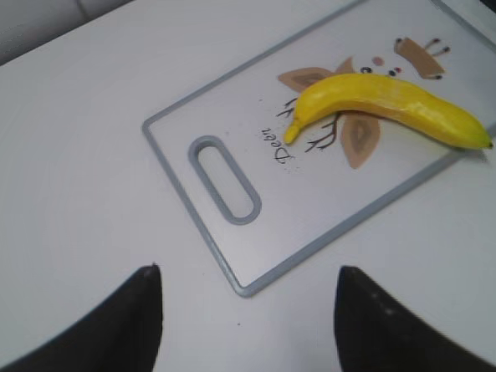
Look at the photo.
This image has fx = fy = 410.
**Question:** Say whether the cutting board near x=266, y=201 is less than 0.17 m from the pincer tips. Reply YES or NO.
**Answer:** NO

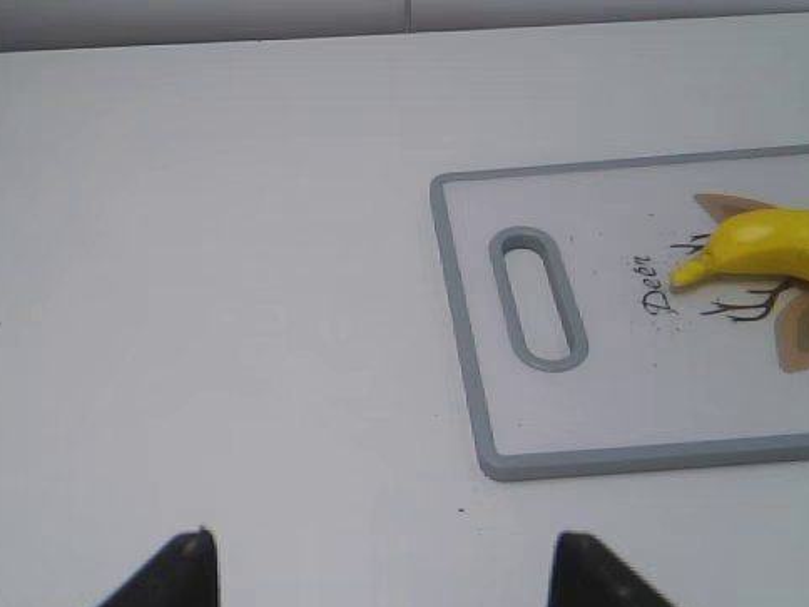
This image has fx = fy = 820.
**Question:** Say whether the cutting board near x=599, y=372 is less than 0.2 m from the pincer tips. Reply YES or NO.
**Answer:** NO

